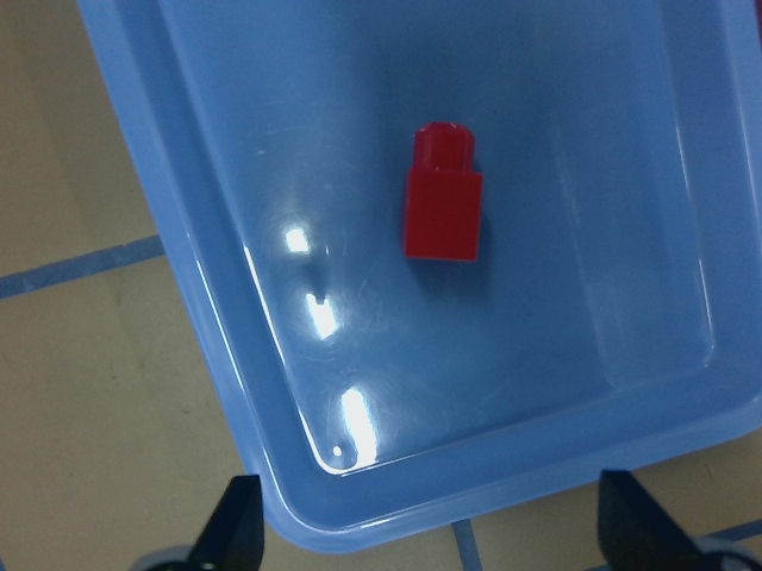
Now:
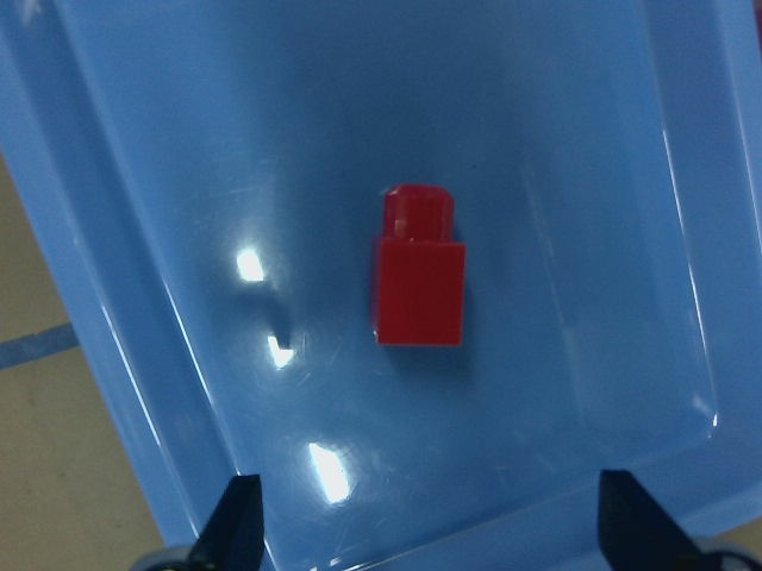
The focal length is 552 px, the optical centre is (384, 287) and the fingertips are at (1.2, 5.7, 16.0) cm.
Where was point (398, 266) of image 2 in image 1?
[424, 190]
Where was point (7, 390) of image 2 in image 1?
[99, 291]
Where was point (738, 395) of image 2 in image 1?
[733, 329]
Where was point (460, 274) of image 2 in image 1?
[477, 198]
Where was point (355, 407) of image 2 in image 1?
[387, 321]
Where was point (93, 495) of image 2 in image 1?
[166, 383]
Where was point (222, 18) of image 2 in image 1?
out of view
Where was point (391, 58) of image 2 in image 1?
[426, 16]
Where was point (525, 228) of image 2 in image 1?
[542, 167]
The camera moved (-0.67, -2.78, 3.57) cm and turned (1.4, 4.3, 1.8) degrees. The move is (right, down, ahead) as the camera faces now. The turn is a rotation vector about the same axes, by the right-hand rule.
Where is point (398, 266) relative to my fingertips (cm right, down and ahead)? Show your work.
Same point in image 1: (424, 190)
Lens distortion: small
With the camera's turn undone = (424, 190) rotated by (-1.4, -4.3, -1.8) degrees = (380, 204)
Shift in y = 204 − 266 = -62 px
Pixels from centre = 204 − 287 = -83 px
Depth = (focal length × move down − pixels from centre × move ahead) ÷ shift = (552 × (-2.78) − (-83) × 3.57) ÷ (-62) = (-1534.56 − (-296.31)) ÷ (-62) = -1238.25 ÷ (-62) = 20.0 cm
Right of the camera = (x − centre x) × depth ÷ focal length = (398 − 384) × 20.0 ÷ 552 = 0.5 cm
Down from the camera = (y − centre y) × depth ÷ focal length = (266 − 287) × 20.0 ÷ 552 = -0.8 cm
Offset = (right, down, depth) − fingertips = (0.5, -0.8, 20.0) − (1.2, 5.7, 16.0) = (-0.7, -6.5, 4.0) cm
Would closing now pinch that exact spot? no
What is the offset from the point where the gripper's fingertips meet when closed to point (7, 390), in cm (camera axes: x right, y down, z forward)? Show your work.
Same point in image 1: (99, 291)
Lens distortion: small
With the camera's turn undone = (99, 291) rotated by (-1.4, -4.3, -1.8) degrees = (45, 315)
Shift in y = 315 − 390 = -75 px
Pixels from centre = 315 − 287 = 28 px
Depth = (focal length × move down − pixels from centre × move ahead) ÷ shift = (552 × (-2.78) − 28 × 3.57) ÷ (-75) = (-1534.56 − 99.96) ÷ (-75) = -1634.52 ÷ (-75) = 21.8 cm
Right of the camera = (x − centre x) × depth ÷ focal length = (7 − 384) × 21.8 ÷ 552 = -14.9 cm
Down from the camera = (y − centre y) × depth ÷ focal length = (390 − 287) × 21.8 ÷ 552 = 4.1 cm
Offset = (right, down, depth) − fingertips = (-14.9, 4.1, 21.8) − (1.2, 5.7, 16.0) = (-16.1, -1.6, 5.8) cm
Would closing now pinch that exact spot? no
